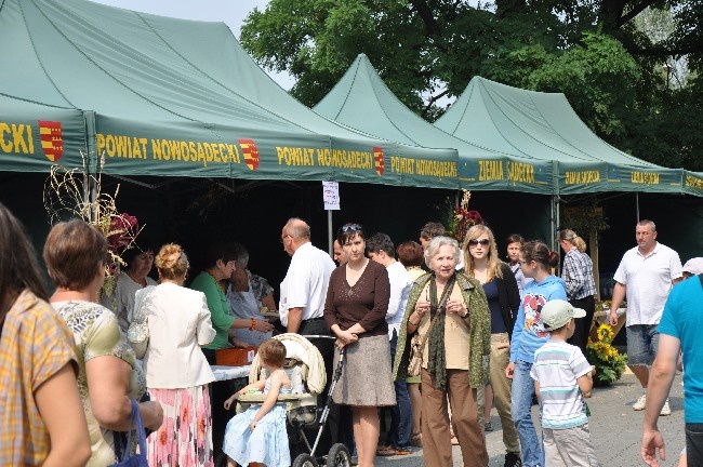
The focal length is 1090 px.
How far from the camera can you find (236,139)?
8.68 m

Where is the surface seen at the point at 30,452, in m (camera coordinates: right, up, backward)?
(-0.79, -0.54, -2.68)

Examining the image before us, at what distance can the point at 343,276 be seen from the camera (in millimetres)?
8289

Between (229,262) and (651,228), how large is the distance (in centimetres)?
475

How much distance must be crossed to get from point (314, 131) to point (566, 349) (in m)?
3.99

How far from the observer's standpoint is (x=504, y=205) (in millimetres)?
16141

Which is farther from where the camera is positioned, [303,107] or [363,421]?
[303,107]

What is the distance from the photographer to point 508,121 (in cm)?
1698

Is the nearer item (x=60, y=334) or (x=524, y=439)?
(x=60, y=334)

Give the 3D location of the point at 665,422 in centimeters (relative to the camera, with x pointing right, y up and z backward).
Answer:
(313, -188, -1089)

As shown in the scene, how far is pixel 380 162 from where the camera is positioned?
10.6m

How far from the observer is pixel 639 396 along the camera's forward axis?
12.7m

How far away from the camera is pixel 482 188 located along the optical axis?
1305 centimetres

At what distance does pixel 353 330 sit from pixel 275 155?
1765 mm

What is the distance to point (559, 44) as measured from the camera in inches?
1062

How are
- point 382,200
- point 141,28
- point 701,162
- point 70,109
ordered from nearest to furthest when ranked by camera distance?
point 70,109, point 141,28, point 382,200, point 701,162

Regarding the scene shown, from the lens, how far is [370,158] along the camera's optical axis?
34.3 ft

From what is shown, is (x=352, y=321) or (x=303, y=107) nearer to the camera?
(x=352, y=321)

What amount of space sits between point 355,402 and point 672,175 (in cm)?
1091

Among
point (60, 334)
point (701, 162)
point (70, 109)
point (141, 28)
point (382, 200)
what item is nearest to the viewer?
point (60, 334)

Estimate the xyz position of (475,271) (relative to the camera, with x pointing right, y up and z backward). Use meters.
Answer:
(0.98, -0.30, -8.67)

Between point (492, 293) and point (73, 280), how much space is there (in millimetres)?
5397

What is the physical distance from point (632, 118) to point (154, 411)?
24.4 meters
